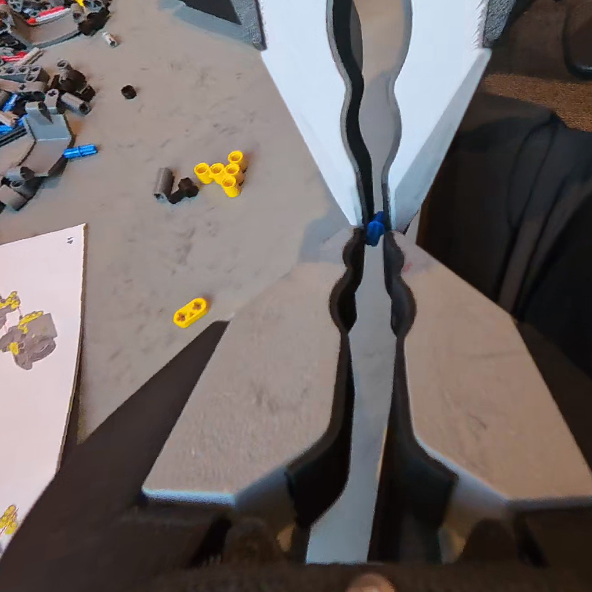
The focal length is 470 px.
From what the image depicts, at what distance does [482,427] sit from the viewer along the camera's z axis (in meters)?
0.070

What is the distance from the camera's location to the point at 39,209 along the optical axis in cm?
27.0

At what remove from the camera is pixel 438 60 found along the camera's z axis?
0.114m

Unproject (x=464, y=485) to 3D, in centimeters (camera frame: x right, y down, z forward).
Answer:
(2.5, 2.6, 6.4)

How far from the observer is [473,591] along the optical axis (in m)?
0.049

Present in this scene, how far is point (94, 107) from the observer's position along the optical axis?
0.297 meters

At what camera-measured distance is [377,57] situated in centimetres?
26.4

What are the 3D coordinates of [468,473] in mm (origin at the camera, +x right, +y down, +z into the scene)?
(25, 25, 64)

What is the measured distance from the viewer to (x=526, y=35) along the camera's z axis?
1.098 m

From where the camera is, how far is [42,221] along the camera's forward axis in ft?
0.874

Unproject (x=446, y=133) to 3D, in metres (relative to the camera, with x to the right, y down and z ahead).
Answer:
(0.044, -0.047, 0.126)

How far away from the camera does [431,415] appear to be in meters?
0.074
